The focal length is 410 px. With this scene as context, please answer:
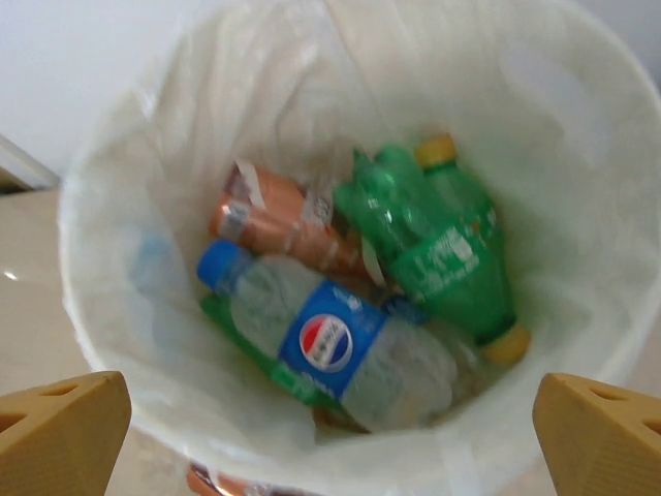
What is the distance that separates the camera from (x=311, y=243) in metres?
0.282

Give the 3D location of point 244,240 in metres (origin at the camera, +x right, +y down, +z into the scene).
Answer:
(-0.057, -0.004, 0.275)

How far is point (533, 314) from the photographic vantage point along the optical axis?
25.8 cm

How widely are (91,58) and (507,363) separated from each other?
0.518 metres

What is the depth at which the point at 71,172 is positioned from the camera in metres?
0.199

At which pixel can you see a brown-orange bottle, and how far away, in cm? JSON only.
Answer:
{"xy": [274, 219], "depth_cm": 27.2}

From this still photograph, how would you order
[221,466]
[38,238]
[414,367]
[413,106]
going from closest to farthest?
[221,466], [414,367], [413,106], [38,238]

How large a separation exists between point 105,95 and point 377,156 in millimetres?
407

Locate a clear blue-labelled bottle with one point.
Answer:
(331, 346)

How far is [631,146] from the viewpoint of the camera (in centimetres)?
16.6

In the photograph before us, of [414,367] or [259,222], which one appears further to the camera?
[259,222]

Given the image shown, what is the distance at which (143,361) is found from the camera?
16.5 centimetres

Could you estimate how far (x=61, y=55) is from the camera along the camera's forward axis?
1.486ft

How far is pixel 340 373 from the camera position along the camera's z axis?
0.210 metres

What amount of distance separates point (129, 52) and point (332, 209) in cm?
33.3

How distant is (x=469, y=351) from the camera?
27.4cm

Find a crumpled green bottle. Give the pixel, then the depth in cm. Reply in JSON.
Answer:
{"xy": [434, 248], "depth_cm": 25.4}

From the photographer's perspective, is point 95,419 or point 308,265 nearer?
point 95,419

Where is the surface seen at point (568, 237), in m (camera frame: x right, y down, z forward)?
(0.135, -0.005, 0.226)

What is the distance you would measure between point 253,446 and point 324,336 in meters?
0.080
